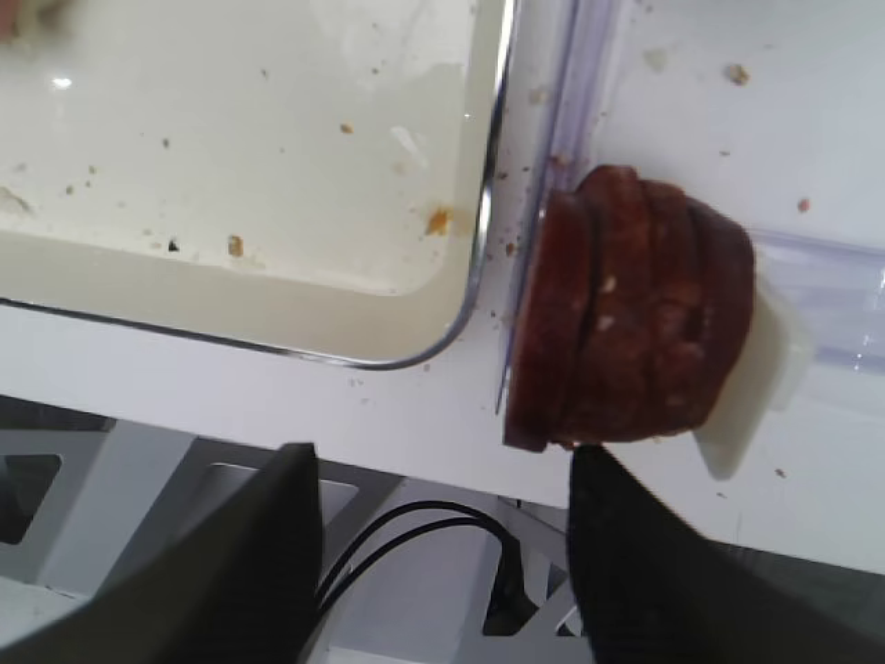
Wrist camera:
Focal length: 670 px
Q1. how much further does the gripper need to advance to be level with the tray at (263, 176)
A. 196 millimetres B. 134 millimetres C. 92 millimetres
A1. C.

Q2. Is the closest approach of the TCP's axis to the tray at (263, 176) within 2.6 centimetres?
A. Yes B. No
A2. B.

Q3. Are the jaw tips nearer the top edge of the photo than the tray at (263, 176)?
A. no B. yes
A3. A.

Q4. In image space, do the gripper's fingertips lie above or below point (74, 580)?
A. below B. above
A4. B.

